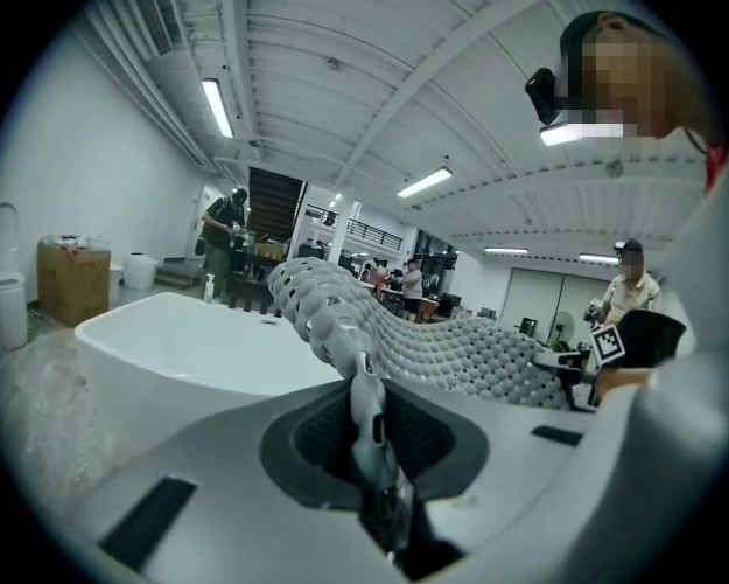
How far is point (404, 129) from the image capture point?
5.575 feet

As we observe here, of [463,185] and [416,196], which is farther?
[416,196]

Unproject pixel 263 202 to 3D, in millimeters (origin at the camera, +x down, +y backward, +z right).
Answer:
(-2253, -3794, -2568)

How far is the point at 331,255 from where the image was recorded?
3.591m

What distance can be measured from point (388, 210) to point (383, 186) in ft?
2.340

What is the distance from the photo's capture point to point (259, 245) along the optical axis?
3005 millimetres

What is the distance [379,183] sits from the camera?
3285mm

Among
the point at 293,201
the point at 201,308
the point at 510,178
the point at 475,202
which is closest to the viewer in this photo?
the point at 201,308

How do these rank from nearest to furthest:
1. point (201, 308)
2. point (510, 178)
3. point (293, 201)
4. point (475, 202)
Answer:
point (201, 308) → point (510, 178) → point (475, 202) → point (293, 201)

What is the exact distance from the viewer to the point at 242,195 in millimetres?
1780

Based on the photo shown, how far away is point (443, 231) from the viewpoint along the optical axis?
456.5 cm

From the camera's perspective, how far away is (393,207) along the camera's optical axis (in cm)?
398.9

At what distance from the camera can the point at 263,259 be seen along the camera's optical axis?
2.916 meters

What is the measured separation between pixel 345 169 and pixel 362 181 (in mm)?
722

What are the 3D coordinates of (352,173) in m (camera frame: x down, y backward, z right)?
(-2.364, -3.100, -0.233)

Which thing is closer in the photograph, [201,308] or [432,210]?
[201,308]

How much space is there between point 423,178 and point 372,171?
1.154 m

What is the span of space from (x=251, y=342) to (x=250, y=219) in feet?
15.782

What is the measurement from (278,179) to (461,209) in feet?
13.520

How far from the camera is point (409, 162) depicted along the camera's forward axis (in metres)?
2.360

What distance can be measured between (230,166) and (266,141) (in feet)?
4.460

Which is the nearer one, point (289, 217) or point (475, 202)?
point (475, 202)

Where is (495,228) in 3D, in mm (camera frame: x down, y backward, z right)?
(-1472, -3401, 3041)
